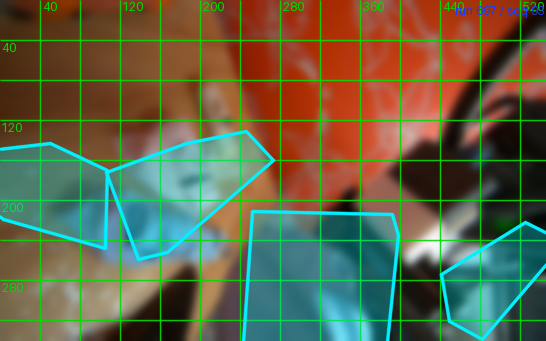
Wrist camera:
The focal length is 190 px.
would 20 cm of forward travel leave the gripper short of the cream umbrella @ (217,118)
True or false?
true
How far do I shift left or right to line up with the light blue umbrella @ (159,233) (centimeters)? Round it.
15 to the left
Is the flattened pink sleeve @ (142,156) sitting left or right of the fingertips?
left
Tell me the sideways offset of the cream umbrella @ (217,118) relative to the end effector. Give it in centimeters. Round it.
13 to the left
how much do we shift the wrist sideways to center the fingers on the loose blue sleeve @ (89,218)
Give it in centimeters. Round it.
20 to the left
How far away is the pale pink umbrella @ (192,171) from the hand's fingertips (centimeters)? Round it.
28
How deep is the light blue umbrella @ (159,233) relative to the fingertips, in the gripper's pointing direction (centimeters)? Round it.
12
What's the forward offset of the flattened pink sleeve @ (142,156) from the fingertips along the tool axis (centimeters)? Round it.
18
